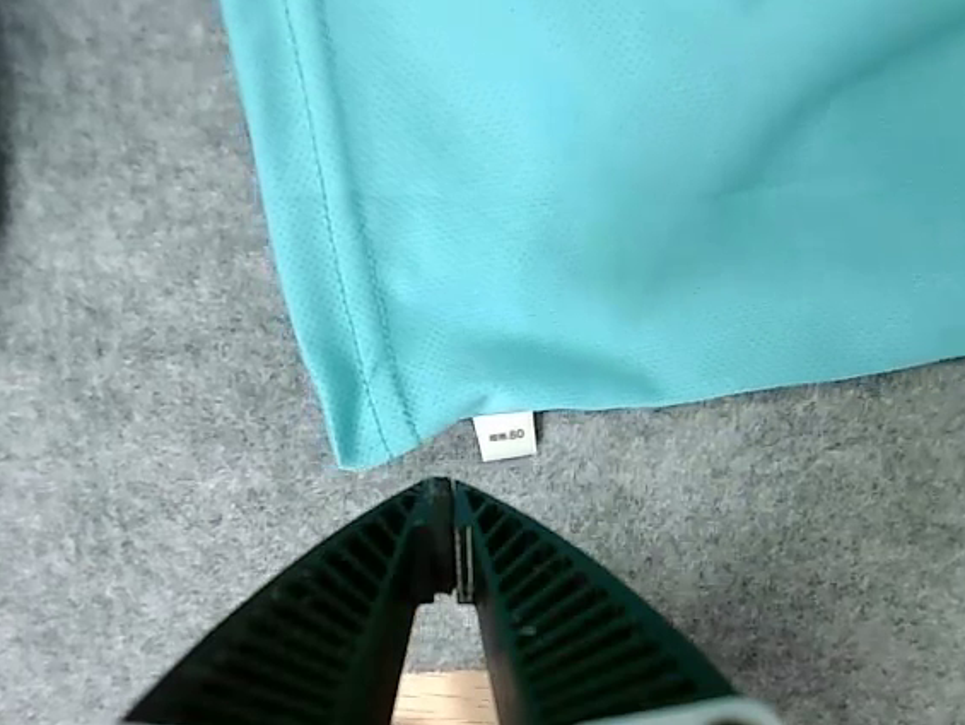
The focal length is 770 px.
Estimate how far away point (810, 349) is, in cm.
18.3
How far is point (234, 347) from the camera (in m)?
0.19
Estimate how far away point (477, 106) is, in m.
0.16
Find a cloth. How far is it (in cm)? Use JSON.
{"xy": [557, 190], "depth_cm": 16.9}
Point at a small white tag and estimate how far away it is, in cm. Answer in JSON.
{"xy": [508, 435], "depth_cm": 19.3}
